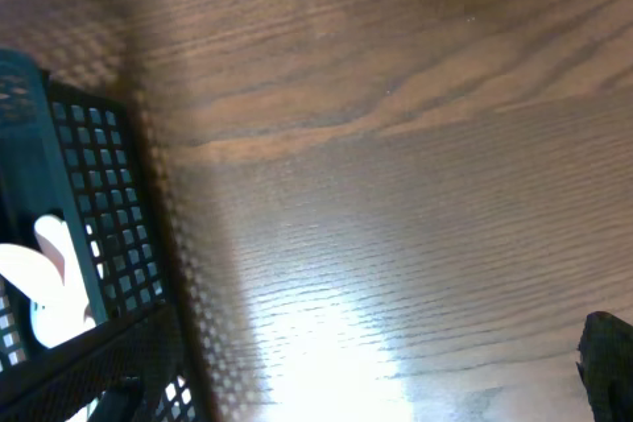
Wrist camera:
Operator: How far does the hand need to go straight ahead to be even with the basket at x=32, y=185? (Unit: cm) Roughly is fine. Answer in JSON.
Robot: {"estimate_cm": 19}
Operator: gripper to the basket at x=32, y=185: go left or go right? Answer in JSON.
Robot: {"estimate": "left"}
